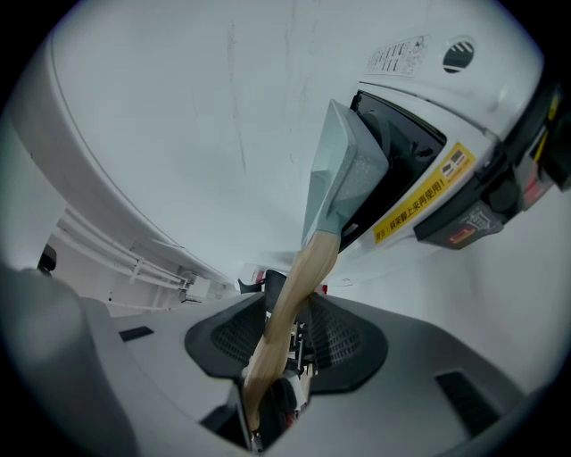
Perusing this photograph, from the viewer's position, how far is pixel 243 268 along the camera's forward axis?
1.396 meters

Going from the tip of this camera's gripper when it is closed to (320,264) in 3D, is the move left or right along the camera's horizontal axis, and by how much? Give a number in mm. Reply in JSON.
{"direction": "right", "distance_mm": 30}

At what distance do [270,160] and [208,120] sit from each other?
191 mm

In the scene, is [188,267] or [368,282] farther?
[188,267]

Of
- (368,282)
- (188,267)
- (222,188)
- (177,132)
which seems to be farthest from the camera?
(188,267)

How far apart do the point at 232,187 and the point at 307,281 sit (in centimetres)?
45.3

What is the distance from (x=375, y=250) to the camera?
10.2 centimetres

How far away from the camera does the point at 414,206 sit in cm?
6.3

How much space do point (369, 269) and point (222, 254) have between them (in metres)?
1.433

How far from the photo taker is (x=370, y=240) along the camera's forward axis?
105 millimetres

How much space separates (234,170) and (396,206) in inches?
16.48

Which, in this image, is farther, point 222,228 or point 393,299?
point 222,228

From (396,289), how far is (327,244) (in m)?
0.136

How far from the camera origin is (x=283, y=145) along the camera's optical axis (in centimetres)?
29.4

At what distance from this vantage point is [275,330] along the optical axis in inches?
3.55

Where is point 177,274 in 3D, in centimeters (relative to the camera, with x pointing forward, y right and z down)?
(282.2, -286.2, 121.1)

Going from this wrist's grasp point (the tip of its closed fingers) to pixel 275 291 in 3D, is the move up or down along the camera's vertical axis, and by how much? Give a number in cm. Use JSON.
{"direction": "down", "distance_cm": 44.4}

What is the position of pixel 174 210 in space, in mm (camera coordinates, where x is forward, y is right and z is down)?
(672, -691, -106)

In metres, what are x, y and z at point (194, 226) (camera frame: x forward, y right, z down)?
(0.822, -0.652, -0.010)

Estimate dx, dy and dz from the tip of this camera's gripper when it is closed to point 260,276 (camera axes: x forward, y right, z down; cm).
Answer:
(118.0, -26.8, 43.0)

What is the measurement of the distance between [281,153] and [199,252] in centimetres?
164.8

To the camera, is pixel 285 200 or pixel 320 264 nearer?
pixel 320 264

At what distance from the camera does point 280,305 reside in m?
0.094

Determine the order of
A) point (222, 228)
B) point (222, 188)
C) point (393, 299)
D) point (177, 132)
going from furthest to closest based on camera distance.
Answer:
point (222, 228) > point (222, 188) > point (177, 132) > point (393, 299)

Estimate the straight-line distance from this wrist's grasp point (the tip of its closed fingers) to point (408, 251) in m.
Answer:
0.113

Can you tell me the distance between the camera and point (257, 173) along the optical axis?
381 millimetres

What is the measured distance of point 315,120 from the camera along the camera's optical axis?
23.3cm
